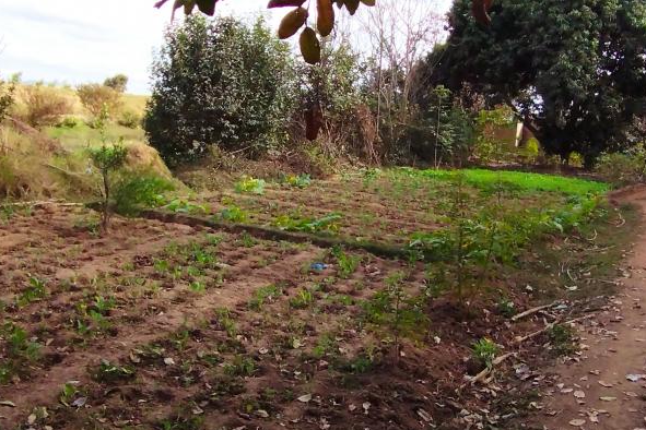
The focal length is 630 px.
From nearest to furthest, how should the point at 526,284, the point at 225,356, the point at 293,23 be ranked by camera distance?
the point at 293,23 → the point at 225,356 → the point at 526,284

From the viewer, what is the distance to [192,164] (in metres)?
10.5

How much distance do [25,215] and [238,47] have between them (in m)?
5.37

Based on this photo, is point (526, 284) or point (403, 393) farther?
point (526, 284)

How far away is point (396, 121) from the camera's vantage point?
16.0m

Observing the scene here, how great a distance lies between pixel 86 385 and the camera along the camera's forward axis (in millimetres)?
3085

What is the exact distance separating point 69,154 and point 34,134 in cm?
58

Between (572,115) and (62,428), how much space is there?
17.1 metres

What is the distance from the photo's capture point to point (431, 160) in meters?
16.7

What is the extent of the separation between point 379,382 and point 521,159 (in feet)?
58.1

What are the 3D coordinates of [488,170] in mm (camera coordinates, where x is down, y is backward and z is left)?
(-1139, -16217, -4242)

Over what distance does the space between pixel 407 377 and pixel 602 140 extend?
15940 millimetres

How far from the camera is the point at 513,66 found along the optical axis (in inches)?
677

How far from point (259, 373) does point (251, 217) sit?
4021mm

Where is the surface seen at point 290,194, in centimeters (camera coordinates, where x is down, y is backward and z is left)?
(-30, -946, 49)

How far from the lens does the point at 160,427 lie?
2.79 metres

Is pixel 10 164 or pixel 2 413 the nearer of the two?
pixel 2 413

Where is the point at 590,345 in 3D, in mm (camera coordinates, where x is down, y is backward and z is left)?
(874, -4265, -1794)

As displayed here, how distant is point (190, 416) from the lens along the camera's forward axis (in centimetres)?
289

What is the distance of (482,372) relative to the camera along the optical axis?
12.3 feet

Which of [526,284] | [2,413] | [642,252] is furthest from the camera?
[642,252]

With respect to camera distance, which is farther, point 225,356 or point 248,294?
point 248,294

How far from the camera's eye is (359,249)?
615 cm
